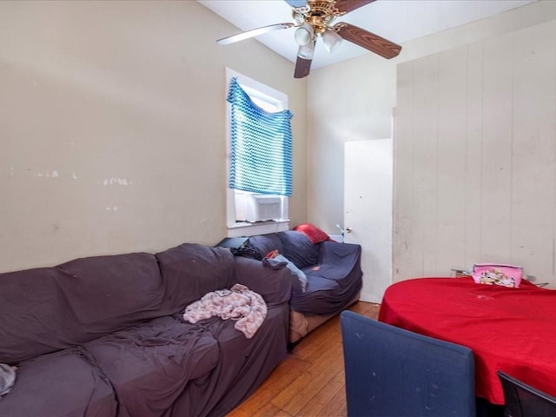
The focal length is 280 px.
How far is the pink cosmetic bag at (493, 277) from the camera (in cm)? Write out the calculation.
Edges: (471, 271), (522, 278)
True span ~ 31.6 cm
Apparent span = sqrt((522 - 471)**2 + (278 - 271)**2) = 51 px
Depth = focal length * true span / apparent span = 280 * 31.6 / 51 = 173.5 cm
